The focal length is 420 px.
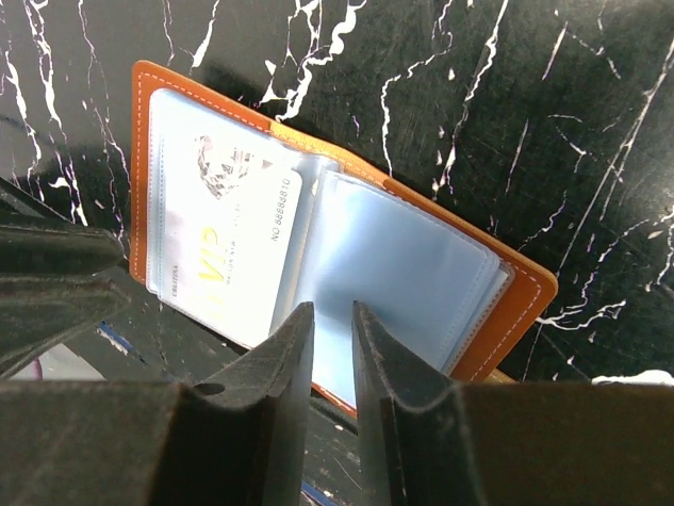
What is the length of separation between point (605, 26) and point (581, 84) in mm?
12

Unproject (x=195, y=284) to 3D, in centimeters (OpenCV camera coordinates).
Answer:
(-6.2, 1.4, 18.1)

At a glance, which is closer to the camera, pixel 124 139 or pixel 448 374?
pixel 448 374

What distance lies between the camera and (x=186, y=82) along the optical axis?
0.492 ft

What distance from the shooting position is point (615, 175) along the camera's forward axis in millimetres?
100

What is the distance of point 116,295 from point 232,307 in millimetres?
55

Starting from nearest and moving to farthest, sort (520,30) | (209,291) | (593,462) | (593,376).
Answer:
(593,462) → (520,30) → (593,376) → (209,291)

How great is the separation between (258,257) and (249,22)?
80 millimetres

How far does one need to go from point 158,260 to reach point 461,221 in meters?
0.131

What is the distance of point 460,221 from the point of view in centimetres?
12.4

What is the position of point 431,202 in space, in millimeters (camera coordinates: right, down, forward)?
(29, -15, 127)

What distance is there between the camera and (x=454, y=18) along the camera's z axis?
0.348 feet

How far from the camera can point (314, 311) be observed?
151 millimetres

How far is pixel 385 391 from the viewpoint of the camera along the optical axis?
7.3 centimetres

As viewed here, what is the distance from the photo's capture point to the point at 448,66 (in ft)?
0.364

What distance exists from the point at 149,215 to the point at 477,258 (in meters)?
0.131

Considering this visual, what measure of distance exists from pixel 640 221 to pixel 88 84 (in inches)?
8.88

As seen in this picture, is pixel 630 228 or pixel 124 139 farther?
pixel 124 139

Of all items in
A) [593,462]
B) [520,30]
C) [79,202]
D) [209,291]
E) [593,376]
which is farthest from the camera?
[79,202]

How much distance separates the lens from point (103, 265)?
5.42 inches

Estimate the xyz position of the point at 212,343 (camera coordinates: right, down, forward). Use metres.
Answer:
(-0.070, 0.051, 0.233)

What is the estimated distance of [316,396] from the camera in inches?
7.92

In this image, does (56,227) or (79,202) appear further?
(79,202)
